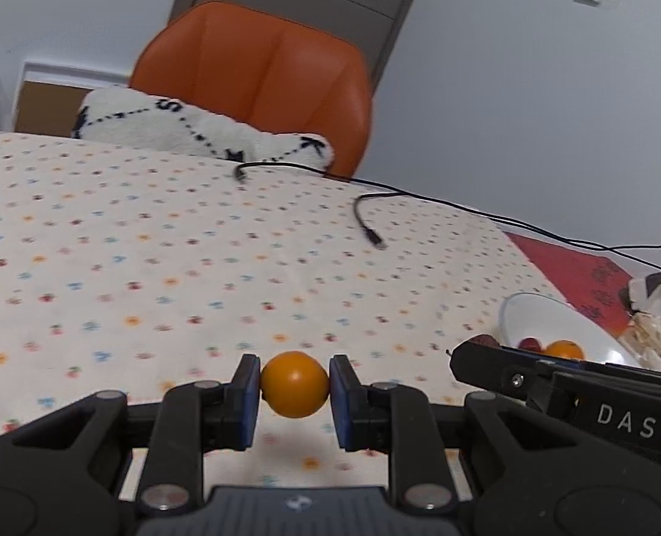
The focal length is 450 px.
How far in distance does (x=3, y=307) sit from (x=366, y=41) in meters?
1.751

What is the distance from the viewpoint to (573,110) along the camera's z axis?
3.266 ft

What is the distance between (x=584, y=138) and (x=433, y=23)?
2.660 ft

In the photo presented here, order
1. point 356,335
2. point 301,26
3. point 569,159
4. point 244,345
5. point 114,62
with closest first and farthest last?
point 244,345 < point 356,335 < point 301,26 < point 569,159 < point 114,62

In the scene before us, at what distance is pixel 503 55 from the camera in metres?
1.195

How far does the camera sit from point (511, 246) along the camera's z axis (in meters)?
0.599

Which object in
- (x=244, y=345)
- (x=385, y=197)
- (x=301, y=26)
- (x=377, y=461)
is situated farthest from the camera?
(x=301, y=26)

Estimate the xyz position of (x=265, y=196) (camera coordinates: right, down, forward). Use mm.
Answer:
(-63, -70, 434)

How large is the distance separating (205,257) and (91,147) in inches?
7.67

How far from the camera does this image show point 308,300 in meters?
0.316

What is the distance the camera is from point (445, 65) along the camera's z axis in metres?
1.424

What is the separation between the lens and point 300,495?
6.1 cm

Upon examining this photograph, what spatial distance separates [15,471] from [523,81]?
4.484 feet

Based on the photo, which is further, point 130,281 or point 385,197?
point 385,197

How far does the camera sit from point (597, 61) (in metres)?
0.915

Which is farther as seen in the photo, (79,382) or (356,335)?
(356,335)

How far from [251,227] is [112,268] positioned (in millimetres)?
135

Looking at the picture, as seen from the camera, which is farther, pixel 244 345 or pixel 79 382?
pixel 244 345

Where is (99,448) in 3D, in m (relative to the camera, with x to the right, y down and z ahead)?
(-0.042, 0.034, 0.070)

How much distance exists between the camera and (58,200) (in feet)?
0.965

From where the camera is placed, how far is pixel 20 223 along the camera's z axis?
0.254m

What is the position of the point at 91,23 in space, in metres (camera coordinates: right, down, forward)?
(-0.804, -0.841, 1.206)

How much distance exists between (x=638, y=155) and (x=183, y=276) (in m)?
1.020
